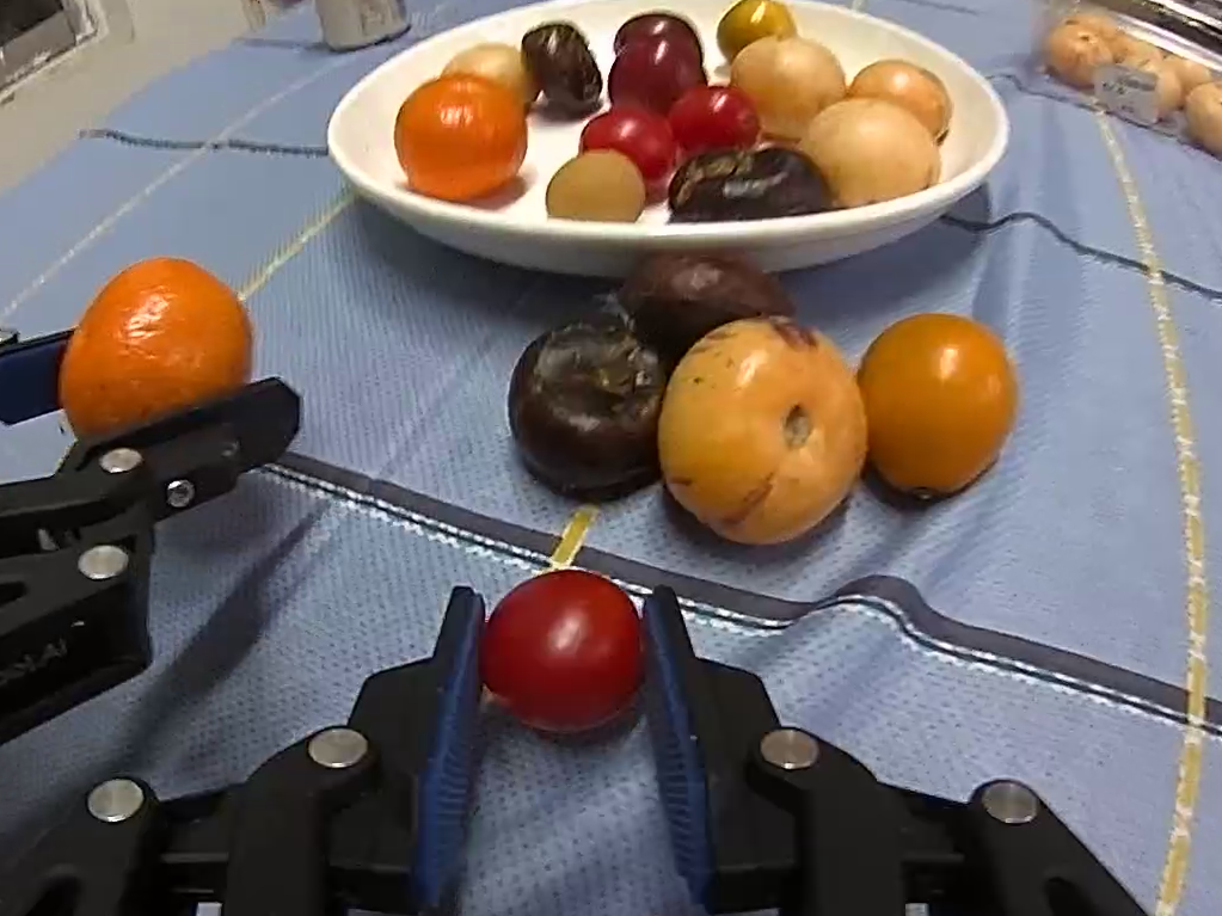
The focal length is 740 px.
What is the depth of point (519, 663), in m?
0.110
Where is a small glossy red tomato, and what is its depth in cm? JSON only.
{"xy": [562, 651], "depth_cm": 10.9}
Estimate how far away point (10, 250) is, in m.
0.330
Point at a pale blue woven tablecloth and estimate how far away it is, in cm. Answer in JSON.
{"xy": [1109, 503], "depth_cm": 14.1}
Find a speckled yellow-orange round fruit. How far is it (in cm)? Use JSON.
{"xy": [761, 431], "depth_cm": 13.2}
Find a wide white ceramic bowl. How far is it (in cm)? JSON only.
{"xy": [476, 228], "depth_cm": 18.3}
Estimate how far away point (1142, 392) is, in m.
0.161
